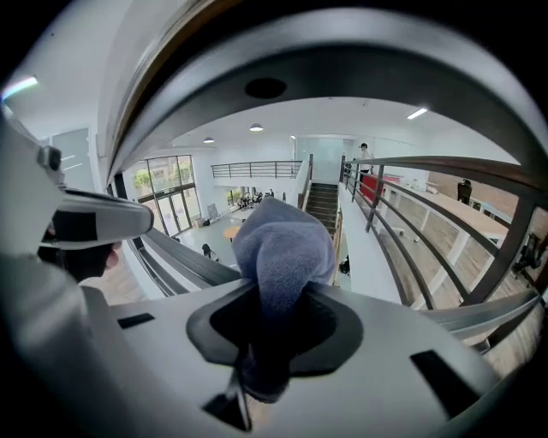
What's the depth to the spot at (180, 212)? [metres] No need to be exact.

6.74 metres

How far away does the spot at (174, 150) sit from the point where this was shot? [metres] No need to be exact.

5.42 metres

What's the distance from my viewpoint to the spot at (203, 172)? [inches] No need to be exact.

296 inches

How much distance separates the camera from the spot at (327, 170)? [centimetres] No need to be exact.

678 centimetres

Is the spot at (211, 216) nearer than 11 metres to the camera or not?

yes

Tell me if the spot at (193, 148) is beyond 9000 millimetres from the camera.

no

